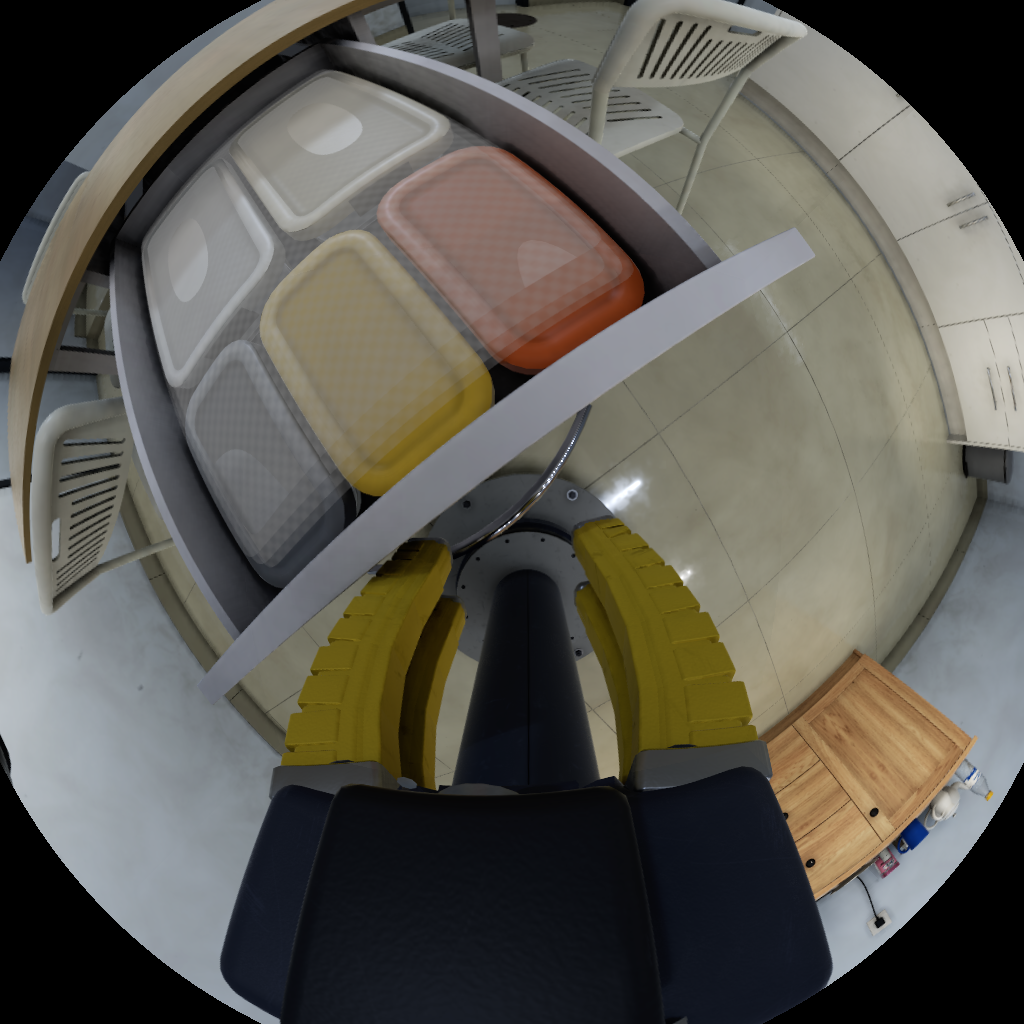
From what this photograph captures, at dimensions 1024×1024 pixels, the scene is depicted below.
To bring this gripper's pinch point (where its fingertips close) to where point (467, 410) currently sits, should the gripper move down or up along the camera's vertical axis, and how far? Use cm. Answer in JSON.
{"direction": "up", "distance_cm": 7.9}

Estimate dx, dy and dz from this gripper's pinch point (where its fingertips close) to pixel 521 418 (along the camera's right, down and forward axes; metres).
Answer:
(0.001, -0.056, -0.047)

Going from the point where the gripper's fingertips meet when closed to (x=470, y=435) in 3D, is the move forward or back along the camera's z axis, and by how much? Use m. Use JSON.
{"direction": "back", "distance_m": 0.046}

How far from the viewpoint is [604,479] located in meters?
0.821

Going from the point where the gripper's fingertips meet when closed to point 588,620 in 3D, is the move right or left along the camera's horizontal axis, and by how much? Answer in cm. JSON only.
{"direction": "right", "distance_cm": 2.9}

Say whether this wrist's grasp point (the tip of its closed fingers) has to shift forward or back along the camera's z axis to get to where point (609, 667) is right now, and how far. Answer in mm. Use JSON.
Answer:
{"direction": "back", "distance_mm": 41}

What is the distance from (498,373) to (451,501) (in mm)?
141

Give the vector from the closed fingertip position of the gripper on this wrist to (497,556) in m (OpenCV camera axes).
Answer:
(-0.032, 0.065, 0.576)

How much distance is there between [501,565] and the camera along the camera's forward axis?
723 millimetres

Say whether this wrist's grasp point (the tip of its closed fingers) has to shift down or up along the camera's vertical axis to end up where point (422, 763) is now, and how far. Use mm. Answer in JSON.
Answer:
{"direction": "down", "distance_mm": 42}

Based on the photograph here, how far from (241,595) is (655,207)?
0.321m

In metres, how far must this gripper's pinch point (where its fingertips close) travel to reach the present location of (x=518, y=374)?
0.136

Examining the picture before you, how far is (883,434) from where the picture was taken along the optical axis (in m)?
0.734

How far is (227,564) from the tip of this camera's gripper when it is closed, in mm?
195

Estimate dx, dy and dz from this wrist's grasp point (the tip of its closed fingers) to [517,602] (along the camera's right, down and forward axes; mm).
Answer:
(8, 124, 422)

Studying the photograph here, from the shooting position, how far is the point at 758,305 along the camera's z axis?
0.704 metres

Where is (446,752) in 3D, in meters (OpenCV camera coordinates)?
(-0.236, 0.865, 1.011)

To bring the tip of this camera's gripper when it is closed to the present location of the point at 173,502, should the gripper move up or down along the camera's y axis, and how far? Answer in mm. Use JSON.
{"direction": "up", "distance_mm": 35}

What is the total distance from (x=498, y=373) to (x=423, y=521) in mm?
144

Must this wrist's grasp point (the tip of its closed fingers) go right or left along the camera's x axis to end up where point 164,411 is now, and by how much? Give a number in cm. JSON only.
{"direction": "left", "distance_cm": 27.8}
